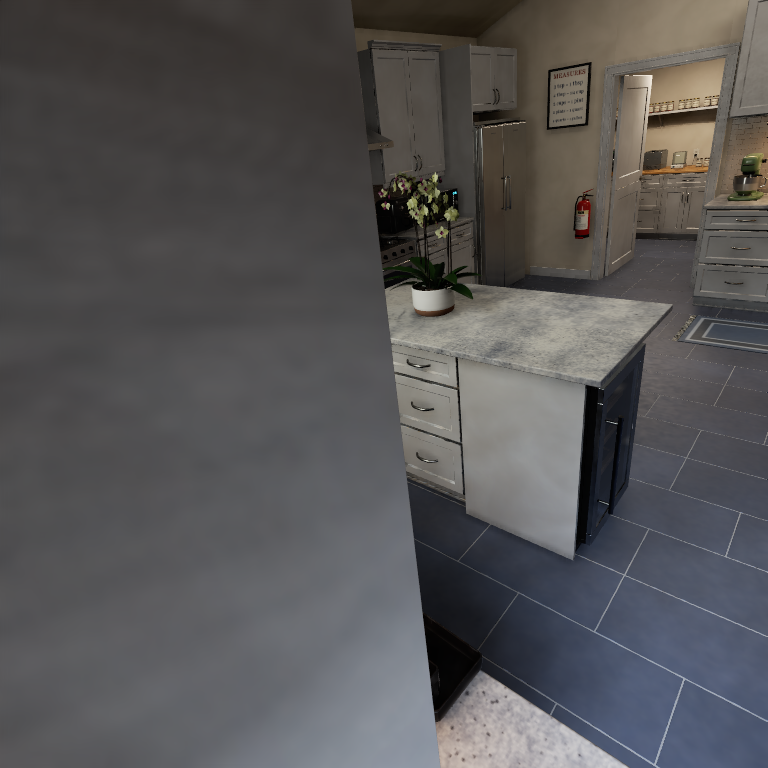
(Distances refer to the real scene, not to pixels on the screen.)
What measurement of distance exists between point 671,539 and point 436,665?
1883 millimetres

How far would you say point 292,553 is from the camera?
0.483 ft

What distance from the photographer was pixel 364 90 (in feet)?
13.997

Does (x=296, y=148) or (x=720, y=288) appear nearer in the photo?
(x=296, y=148)

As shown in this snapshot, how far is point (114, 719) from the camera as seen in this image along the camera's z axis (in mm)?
115

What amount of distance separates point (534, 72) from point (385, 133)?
215.3cm

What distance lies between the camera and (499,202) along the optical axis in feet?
17.276

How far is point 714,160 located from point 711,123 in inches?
111.64

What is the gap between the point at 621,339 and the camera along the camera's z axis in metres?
2.008

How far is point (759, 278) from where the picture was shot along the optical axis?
4.246m

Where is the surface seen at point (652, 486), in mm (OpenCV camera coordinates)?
(1373, 524, 2554)

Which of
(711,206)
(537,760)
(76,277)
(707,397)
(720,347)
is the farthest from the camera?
(711,206)

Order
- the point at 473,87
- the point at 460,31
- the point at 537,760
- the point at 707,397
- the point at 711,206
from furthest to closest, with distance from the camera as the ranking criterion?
the point at 460,31, the point at 473,87, the point at 711,206, the point at 707,397, the point at 537,760

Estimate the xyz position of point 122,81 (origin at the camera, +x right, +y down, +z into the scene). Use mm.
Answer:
(-46, -54, 89)

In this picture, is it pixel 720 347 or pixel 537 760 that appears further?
pixel 720 347

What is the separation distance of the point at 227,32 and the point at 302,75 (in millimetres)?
20

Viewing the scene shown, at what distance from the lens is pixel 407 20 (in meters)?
4.553

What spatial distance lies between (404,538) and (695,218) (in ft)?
26.431

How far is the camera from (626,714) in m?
1.610

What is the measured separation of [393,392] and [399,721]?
0.156 m

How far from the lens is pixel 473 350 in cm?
208.0

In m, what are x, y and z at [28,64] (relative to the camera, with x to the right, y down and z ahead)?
(-0.056, -0.050, 0.079)
